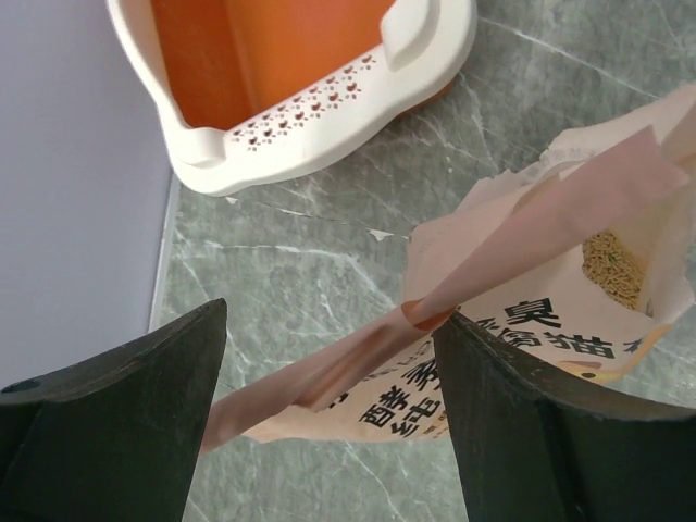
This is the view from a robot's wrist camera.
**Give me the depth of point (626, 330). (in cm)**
17.4cm.

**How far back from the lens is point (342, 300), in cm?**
44.3cm.

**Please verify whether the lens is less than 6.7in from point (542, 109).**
No.

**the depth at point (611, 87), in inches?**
12.9in.

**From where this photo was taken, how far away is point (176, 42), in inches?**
16.2in.

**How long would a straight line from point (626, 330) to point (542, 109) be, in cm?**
24.2cm.

